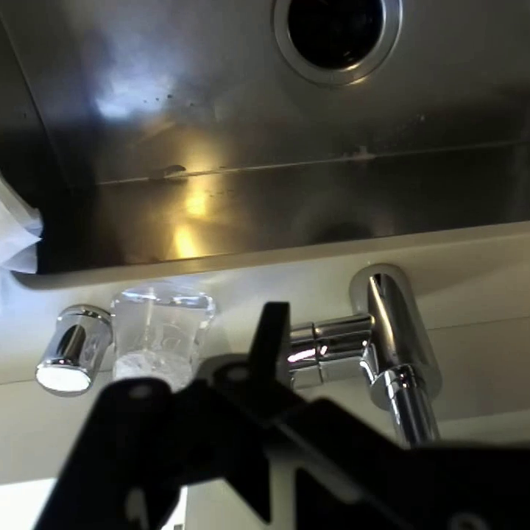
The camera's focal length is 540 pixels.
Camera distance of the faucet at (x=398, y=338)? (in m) It's about 0.393 meters away.
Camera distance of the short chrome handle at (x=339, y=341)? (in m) It's about 0.397 meters away.
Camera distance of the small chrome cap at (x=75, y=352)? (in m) It's about 0.408 meters away.
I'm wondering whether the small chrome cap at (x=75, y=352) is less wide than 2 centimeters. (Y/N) N
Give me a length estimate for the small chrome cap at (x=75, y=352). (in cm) Roughly 7.2 centimeters at its longest.
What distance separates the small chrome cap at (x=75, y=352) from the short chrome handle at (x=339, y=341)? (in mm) Somewhere around 200 millimeters.
